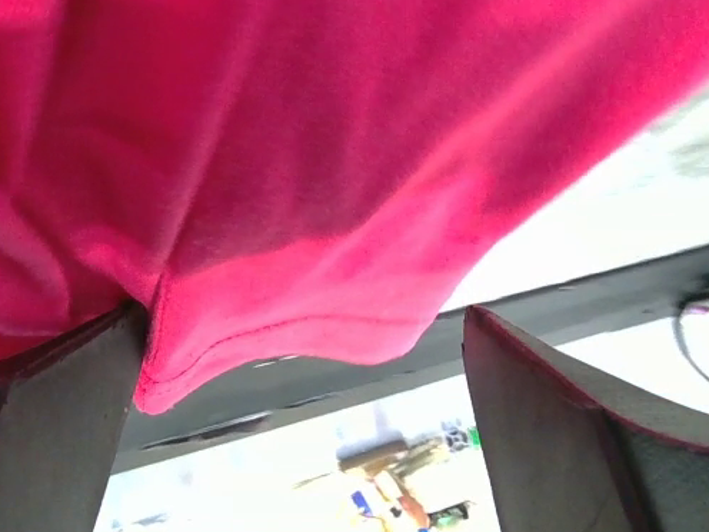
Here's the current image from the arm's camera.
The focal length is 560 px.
- the cloth near (262,122) distance from lens: 104 mm
- the cloth near (262,122) lateral offset from jaws: left 5 mm
